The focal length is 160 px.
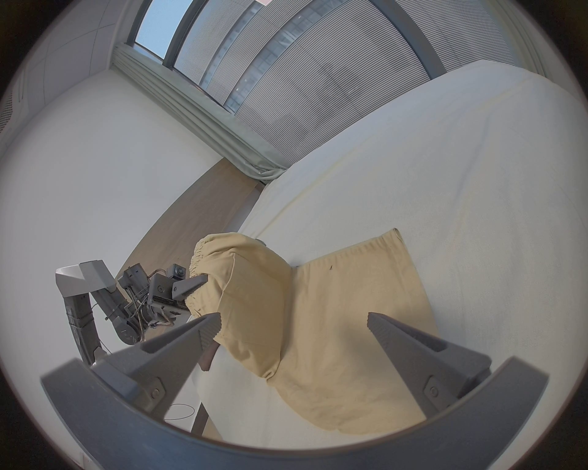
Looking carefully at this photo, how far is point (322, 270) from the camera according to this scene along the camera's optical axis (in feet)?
0.979

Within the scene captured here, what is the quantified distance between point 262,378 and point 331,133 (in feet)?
4.569

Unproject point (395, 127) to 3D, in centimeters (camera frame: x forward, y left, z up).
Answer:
(42.9, -35.9, 37.7)

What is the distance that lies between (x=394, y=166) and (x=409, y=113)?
0.364 m

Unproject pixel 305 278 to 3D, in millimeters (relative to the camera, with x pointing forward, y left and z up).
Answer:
(320, -26, -87)

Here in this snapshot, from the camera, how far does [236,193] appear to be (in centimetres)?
122.6

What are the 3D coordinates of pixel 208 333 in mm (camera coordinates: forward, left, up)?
(76, 48, -56)

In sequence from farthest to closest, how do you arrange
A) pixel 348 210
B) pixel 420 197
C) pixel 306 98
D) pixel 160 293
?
1. pixel 306 98
2. pixel 348 210
3. pixel 420 197
4. pixel 160 293

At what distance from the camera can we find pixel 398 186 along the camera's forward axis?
282 mm

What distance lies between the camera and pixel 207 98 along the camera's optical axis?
89.8 cm

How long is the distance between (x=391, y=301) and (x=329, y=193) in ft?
1.217

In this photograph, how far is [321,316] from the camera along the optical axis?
0.241 metres

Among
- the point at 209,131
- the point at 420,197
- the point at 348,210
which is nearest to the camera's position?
the point at 420,197

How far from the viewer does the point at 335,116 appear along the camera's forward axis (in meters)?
0.976

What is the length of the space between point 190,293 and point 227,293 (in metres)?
0.064

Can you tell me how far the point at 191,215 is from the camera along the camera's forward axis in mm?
958

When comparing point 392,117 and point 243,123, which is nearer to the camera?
point 392,117

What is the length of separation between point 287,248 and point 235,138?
1133 mm

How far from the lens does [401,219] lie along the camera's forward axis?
0.237 m

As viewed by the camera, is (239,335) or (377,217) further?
(377,217)

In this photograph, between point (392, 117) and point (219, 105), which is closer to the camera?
point (392, 117)

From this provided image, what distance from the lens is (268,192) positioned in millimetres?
1175

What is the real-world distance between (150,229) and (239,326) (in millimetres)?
995
